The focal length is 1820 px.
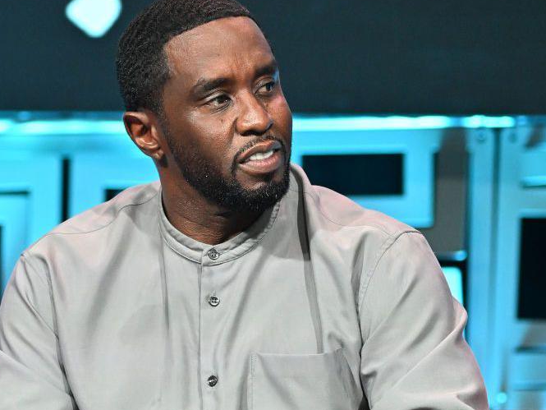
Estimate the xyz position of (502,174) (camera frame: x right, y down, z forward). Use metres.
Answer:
(0.75, -0.10, 6.02)

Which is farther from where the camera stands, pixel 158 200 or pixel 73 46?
pixel 73 46

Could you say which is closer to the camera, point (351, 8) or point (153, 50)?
point (153, 50)

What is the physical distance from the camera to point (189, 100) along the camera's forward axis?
3.57 metres

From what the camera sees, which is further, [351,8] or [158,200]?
[351,8]

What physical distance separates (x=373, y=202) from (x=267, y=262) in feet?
7.96

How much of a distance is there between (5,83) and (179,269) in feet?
7.55

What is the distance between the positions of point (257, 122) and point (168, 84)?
0.30m

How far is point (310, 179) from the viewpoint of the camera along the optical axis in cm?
608

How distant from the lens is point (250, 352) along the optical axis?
3544 millimetres

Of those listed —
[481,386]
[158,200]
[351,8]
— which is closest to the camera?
[481,386]

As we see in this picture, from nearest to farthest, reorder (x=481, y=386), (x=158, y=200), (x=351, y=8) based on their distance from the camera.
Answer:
(x=481, y=386) → (x=158, y=200) → (x=351, y=8)

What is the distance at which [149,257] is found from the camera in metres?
3.83

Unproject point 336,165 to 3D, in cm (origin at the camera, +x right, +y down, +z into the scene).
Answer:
(21, -13, 610)

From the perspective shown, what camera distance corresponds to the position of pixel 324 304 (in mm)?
3525

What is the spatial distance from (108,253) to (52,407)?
0.38 m

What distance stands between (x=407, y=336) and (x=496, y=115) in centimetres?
268

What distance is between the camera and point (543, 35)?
5.84 metres

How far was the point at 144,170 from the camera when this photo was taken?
609 cm

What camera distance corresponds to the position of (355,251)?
3.51 meters

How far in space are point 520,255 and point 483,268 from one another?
15 centimetres

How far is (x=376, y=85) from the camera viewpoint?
19.2ft

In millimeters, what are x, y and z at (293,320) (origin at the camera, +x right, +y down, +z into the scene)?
(40, 228, 3582)
